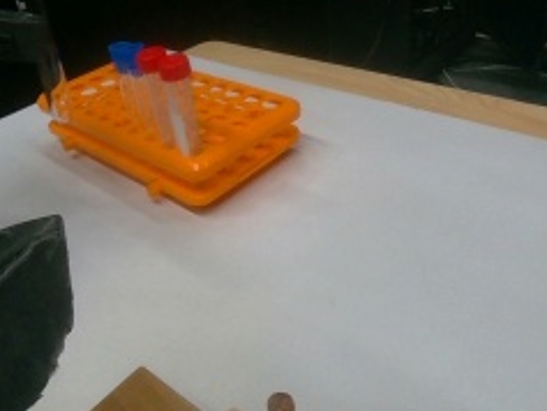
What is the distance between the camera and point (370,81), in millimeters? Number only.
580
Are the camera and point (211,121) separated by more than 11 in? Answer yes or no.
yes
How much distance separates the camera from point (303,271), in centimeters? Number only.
32.3
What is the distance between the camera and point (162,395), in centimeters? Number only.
16.5
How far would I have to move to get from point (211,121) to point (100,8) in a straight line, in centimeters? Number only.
107.5
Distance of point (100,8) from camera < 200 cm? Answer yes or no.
yes
